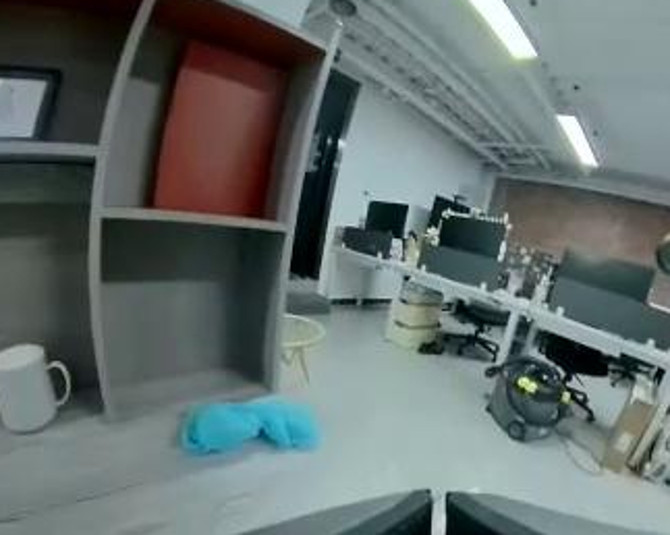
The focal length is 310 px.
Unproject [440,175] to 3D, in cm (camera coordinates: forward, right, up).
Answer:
(473.3, 156.6, 149.2)

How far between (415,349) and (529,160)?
3758 millimetres

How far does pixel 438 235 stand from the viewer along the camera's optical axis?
276.7cm

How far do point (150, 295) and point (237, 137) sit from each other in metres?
0.280

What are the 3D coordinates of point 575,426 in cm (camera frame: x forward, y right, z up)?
(160.5, 169.6, -112.2)

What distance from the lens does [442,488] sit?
112.3cm

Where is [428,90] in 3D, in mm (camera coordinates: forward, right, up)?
(3648, 1009, 2232)

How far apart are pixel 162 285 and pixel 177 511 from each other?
1.133ft

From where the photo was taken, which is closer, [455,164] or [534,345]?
[534,345]

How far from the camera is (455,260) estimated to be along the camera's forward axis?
8.064ft

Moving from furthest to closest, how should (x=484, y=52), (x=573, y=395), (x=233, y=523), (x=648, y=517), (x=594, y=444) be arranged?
(x=484, y=52)
(x=573, y=395)
(x=594, y=444)
(x=648, y=517)
(x=233, y=523)

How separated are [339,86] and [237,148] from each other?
12.569 feet

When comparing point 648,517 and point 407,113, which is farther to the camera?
point 407,113

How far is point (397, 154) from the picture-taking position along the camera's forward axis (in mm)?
4232

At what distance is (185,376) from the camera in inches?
22.15

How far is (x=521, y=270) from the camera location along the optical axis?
210.1 centimetres

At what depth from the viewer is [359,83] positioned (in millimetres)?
3731

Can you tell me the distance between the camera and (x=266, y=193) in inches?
21.85

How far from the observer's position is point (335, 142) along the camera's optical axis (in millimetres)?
3831

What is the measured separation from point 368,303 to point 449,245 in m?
2.121

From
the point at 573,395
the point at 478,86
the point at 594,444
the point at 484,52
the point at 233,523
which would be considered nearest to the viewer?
the point at 233,523

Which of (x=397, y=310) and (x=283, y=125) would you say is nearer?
(x=283, y=125)

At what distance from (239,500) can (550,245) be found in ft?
17.576
